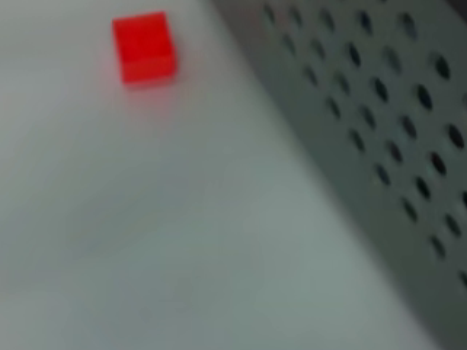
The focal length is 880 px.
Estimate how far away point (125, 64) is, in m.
0.244
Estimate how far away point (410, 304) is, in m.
0.220
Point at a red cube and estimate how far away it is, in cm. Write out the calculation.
Location: (141, 48)
Endpoints: (140, 15), (151, 86)
Apparent size = sqrt((151 - 140)^2 + (86 - 15)^2) = 72 px
Actual size ≈ 2.0 cm
Depth = focal length * actual size / apparent size = 880 * 2.0 / 72 = 24.4 cm
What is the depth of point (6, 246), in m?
0.229
